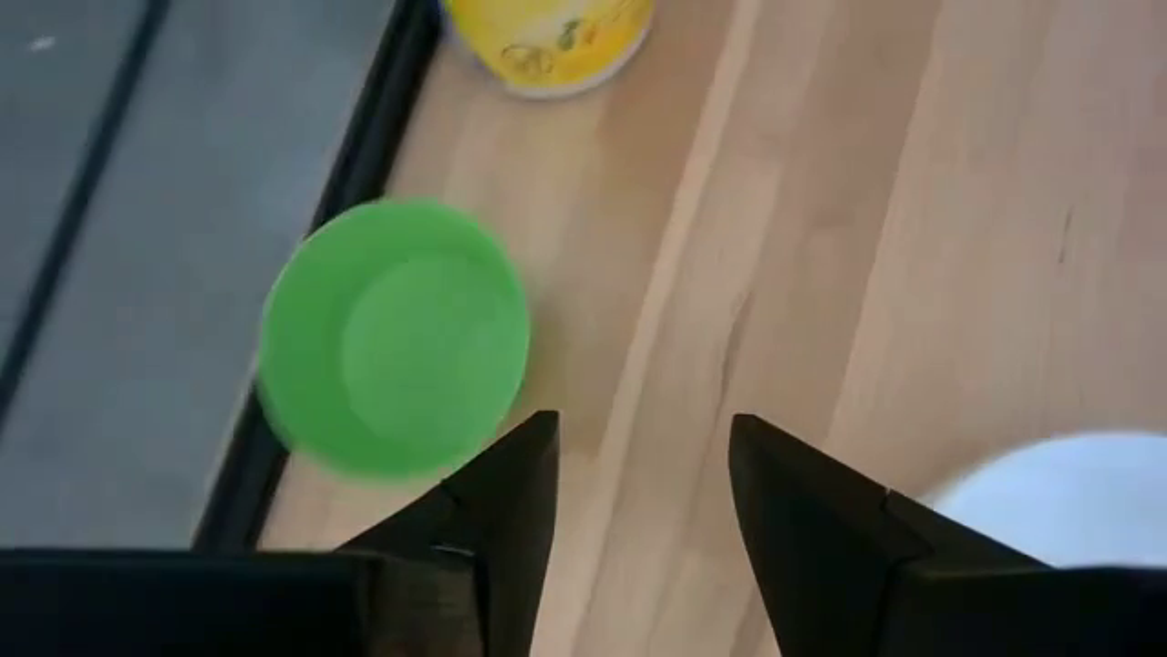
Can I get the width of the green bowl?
About 11.8 centimeters.

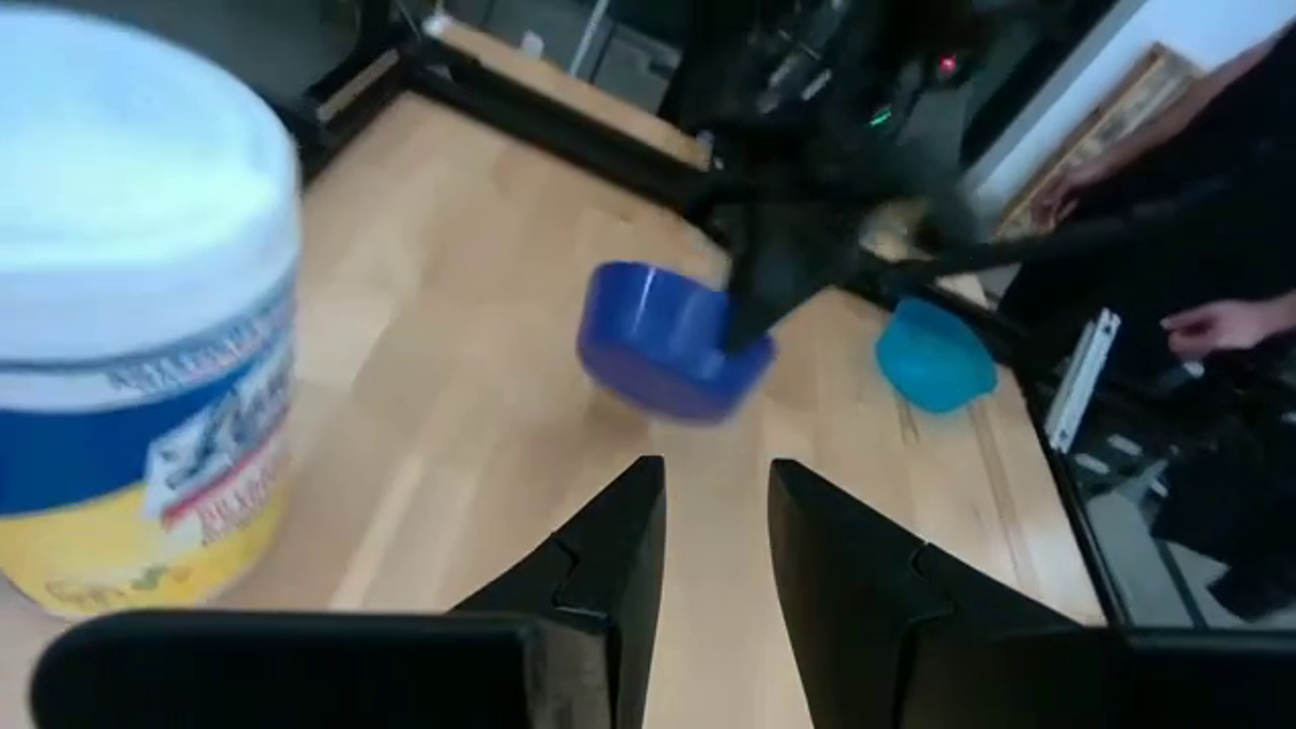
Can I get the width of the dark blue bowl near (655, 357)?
About 9.7 centimeters.

